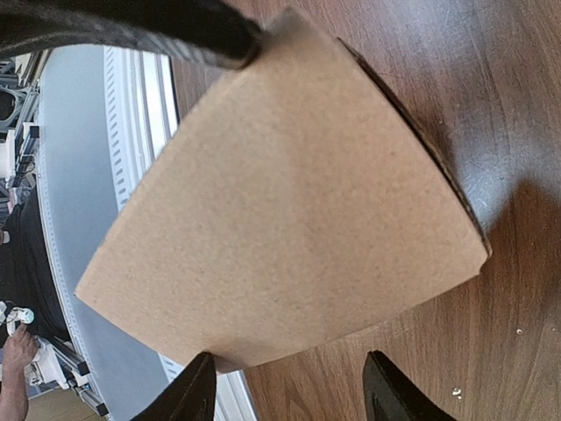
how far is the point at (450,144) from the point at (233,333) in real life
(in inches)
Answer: Close to 5.4 in.
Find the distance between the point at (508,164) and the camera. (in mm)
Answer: Maybe 123 mm.
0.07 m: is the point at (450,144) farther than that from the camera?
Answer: yes
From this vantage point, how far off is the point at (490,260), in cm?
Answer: Around 13.2 cm.
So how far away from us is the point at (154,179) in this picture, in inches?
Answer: It's about 2.4 in away.
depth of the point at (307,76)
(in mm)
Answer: 47 mm, roughly.
